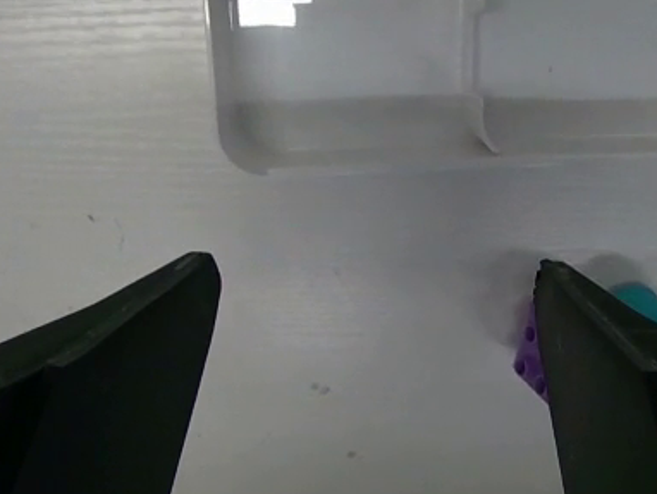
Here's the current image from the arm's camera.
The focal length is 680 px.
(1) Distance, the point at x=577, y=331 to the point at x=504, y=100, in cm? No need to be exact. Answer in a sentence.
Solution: They're about 19 centimeters apart.
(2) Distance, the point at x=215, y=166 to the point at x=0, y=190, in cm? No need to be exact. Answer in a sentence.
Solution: They're about 9 centimeters apart.
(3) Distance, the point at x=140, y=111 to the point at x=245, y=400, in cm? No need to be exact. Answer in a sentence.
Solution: They're about 14 centimeters apart.
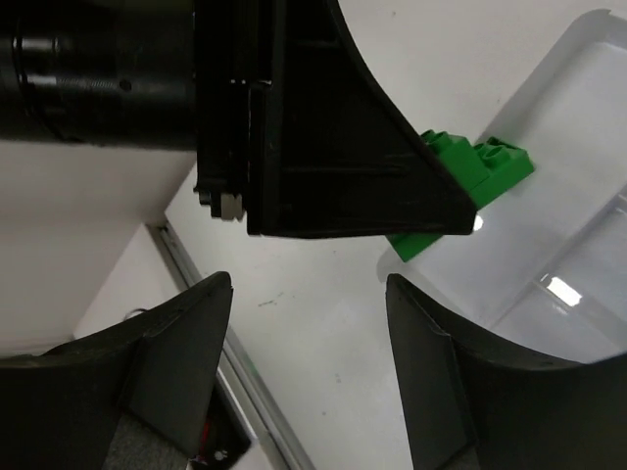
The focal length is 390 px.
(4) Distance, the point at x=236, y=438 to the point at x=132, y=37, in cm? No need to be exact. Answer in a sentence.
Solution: They're about 44 centimeters apart.
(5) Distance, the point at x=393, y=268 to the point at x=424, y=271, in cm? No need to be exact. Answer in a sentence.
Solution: They're about 3 centimeters apart.
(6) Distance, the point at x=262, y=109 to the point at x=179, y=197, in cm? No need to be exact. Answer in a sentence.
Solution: They're about 54 centimeters apart.
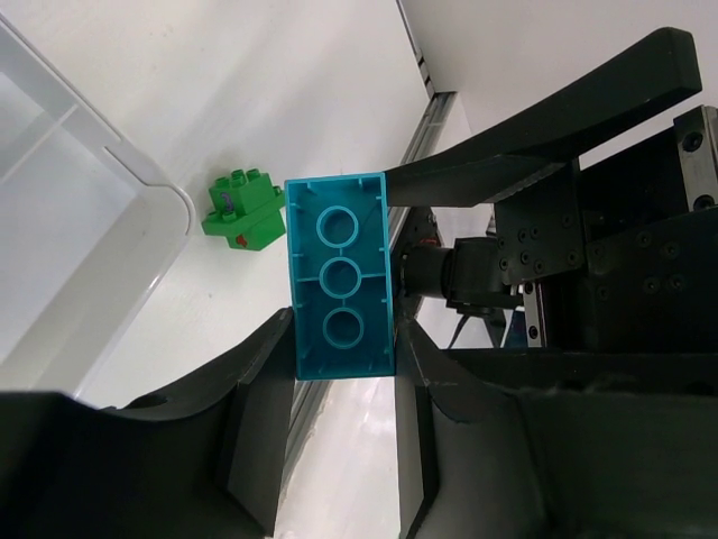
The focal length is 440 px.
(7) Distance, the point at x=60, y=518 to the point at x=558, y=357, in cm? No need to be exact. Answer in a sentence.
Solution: They're about 13 centimeters apart.
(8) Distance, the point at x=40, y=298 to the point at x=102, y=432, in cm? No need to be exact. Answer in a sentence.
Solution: They're about 23 centimeters apart.
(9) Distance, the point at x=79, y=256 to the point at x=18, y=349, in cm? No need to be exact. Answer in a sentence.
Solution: They're about 5 centimeters apart.
